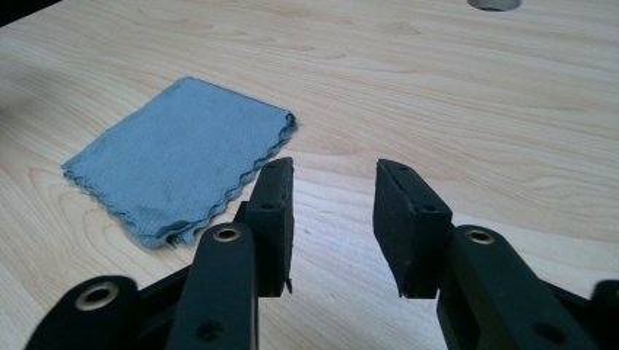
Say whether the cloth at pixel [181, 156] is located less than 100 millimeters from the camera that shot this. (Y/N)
N.
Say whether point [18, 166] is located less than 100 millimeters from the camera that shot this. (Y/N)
N.
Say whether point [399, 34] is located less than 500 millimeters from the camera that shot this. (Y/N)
Y.
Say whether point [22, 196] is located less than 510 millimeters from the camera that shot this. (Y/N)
Y.
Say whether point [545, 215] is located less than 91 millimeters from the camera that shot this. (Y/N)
N.
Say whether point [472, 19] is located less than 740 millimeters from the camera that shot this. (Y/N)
Y.
